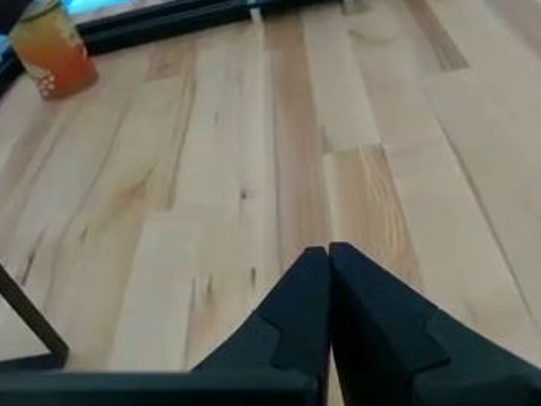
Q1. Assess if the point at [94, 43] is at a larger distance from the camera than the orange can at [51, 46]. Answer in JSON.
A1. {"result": true}

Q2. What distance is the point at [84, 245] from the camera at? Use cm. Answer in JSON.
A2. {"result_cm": 37.5}

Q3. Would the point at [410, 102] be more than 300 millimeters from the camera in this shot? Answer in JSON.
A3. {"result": true}

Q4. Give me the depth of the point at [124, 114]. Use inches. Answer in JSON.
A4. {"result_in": 20.1}

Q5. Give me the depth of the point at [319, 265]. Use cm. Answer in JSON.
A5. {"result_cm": 9.4}

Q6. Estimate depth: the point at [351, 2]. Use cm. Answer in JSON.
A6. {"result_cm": 58.3}

